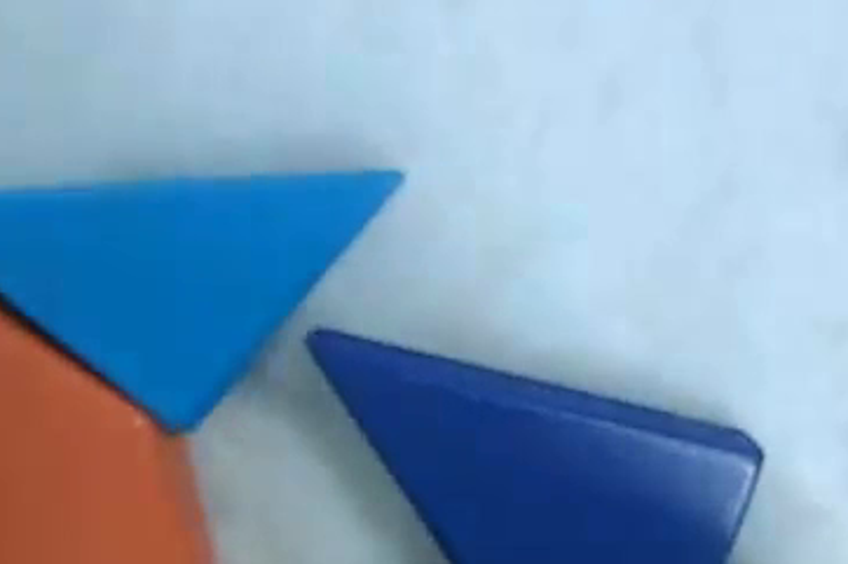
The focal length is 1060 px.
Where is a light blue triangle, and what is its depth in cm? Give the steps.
Position in the image: (153, 267)
Edge pixels: (145, 182), (155, 420)
Apparent span = √((155 − 145)² + (420 − 182)²) = 238 px
Physical span ≈ 2.2 cm
Depth = focal length × physical span / apparent span = 1060 × 2.2 / 238 = 9.8 cm
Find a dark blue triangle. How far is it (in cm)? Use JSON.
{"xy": [551, 513], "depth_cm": 10.7}
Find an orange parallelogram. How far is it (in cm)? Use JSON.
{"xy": [38, 490], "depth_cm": 10.4}
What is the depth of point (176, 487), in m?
0.11
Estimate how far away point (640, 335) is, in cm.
10.9
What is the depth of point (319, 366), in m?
0.10
